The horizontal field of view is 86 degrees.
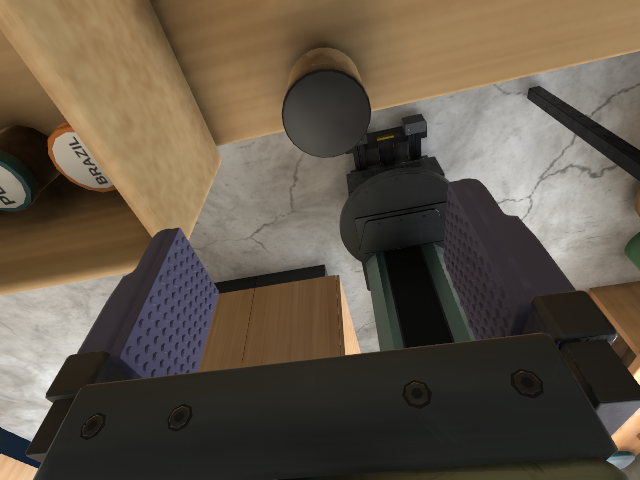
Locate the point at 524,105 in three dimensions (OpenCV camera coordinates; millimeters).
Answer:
(703, -462, 1174)

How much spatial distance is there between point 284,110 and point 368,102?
0.053 meters

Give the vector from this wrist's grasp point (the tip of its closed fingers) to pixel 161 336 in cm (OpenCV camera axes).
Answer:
(-4.8, 2.8, -2.8)

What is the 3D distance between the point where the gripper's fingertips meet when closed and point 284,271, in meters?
1.583

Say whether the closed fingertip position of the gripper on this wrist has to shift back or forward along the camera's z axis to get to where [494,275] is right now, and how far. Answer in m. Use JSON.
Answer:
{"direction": "back", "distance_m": 0.046}

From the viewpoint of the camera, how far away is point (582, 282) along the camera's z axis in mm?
1784

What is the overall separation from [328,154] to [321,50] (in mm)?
74

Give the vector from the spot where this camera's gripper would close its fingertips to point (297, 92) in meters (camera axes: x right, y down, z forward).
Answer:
(-0.013, -0.092, 0.078)

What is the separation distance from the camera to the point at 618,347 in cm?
220.6

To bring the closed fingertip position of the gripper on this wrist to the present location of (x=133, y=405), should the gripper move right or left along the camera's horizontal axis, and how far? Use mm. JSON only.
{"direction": "left", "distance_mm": 36}

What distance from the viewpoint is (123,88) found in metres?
0.182

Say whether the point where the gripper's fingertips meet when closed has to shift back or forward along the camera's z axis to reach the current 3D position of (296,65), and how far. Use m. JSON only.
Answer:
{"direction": "forward", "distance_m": 0.111}

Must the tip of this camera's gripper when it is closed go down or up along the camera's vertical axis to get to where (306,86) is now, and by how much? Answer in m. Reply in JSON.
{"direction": "up", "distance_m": 0.095}

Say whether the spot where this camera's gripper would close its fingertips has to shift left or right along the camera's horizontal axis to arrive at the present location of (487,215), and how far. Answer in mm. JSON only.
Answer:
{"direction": "right", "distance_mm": 48}

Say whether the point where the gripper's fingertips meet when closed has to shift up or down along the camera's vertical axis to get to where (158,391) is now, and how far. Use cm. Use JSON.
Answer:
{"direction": "down", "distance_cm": 2.9}

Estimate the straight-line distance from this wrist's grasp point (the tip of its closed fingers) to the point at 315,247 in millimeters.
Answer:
1467

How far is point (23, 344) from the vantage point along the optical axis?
2.099 meters

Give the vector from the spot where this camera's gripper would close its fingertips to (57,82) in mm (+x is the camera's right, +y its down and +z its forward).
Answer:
(-108, -67, 10)

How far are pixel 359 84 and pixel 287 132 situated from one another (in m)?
0.054

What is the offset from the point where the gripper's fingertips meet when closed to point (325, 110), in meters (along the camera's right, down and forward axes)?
(0.004, -0.084, 0.086)
